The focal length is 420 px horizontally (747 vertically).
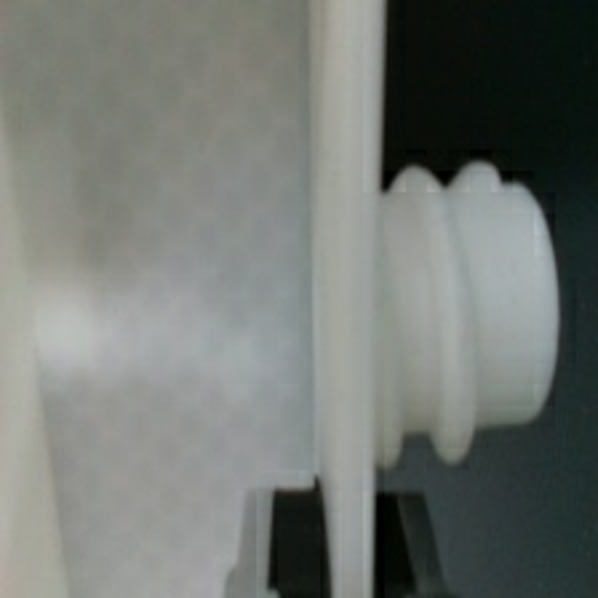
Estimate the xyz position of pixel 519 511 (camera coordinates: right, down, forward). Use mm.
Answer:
(69, 39, 135)

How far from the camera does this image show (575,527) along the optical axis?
0.14 m

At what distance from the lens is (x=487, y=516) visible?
0.13m

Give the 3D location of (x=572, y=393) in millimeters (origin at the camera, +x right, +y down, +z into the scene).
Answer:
(82, 17, 129)

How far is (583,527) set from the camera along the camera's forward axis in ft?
0.45

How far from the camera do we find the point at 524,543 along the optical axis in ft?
0.45

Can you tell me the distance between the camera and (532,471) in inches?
5.22

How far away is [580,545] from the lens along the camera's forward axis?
13.9 centimetres

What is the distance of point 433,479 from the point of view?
13.0 centimetres

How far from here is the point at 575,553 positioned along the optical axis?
5.49 inches

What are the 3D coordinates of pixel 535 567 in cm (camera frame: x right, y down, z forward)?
(7.6, 5.0, 13.9)

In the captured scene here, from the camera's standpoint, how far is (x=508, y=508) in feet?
0.44
